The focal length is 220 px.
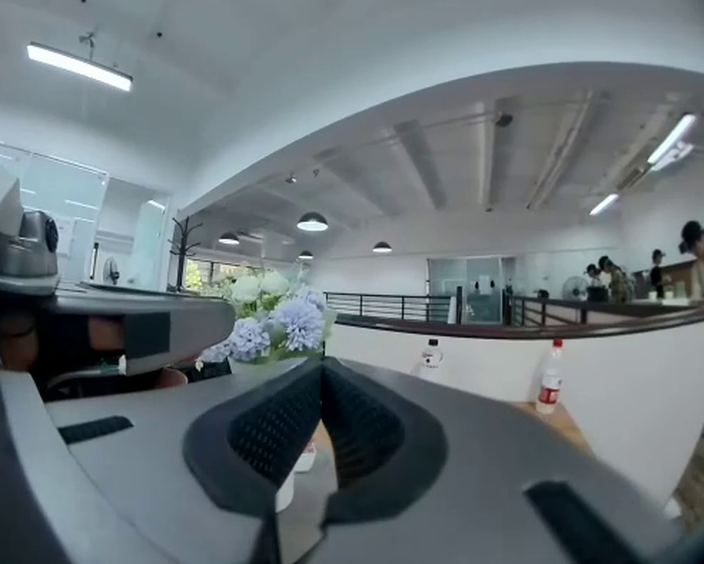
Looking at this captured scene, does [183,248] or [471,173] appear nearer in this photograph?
[183,248]

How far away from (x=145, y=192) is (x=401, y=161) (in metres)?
4.256

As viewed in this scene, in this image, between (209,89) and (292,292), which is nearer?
(292,292)

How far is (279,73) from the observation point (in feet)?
4.893

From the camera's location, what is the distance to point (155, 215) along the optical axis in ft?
7.615

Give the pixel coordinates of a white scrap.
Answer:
(288,481)

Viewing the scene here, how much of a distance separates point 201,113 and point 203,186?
1.367 meters

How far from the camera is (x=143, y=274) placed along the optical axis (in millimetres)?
2319

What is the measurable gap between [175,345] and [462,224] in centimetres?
582.9

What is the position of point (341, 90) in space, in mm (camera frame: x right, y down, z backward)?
(-33, -1260, -1105)

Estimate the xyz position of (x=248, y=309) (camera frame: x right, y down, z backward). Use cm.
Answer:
(-11.3, 3.3, -22.1)

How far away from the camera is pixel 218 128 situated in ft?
6.751

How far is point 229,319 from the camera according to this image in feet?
0.409

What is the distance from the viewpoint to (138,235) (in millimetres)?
2419

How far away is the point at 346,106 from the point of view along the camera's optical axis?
1.074m

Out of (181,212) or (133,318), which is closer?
(133,318)

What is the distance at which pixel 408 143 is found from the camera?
302.2 centimetres

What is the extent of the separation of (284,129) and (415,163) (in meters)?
2.976
